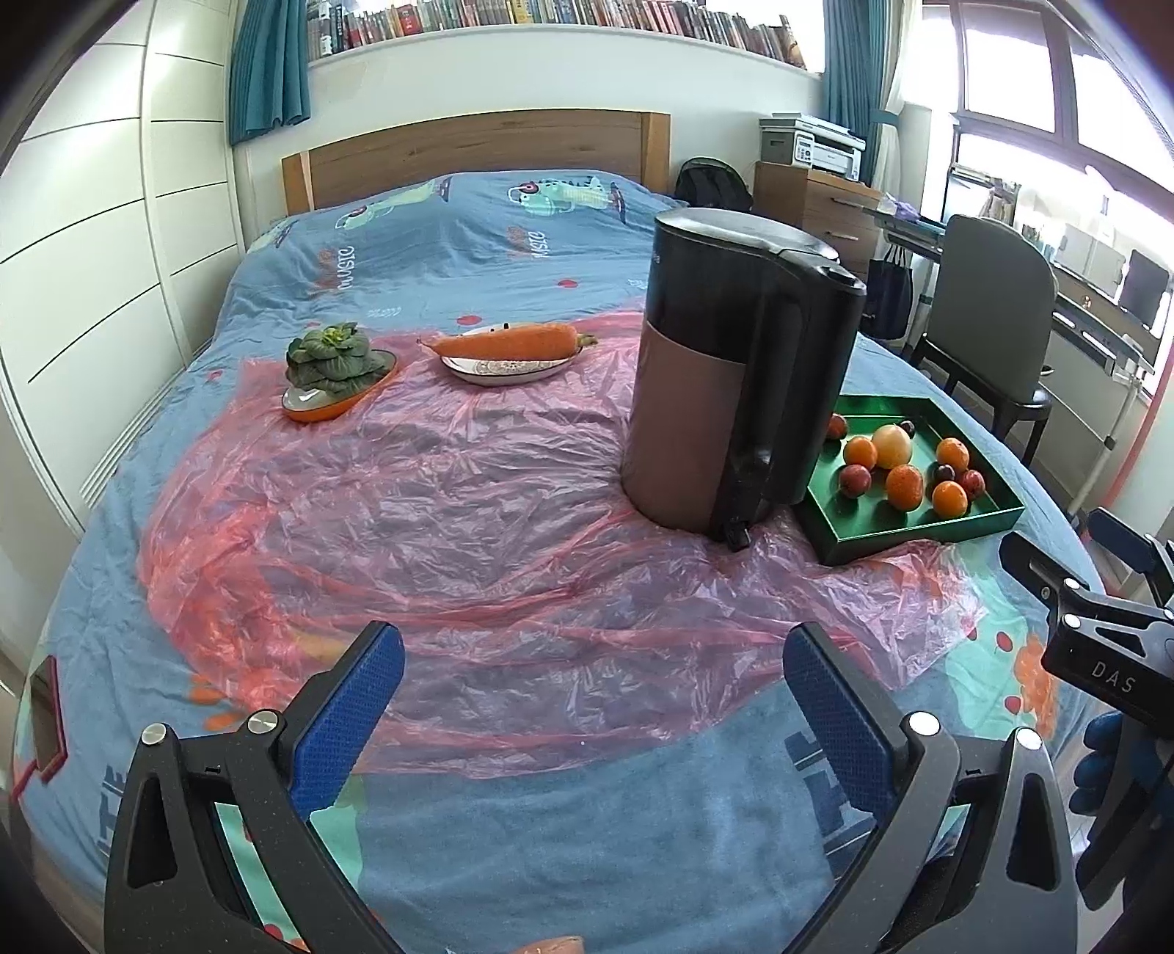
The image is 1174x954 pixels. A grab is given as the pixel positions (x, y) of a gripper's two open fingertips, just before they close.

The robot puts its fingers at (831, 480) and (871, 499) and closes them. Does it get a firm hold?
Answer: Yes

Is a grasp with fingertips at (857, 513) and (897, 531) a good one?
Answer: No

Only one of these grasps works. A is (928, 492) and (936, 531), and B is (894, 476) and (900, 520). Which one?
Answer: B

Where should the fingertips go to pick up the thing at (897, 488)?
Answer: [[872, 497], [929, 503]]

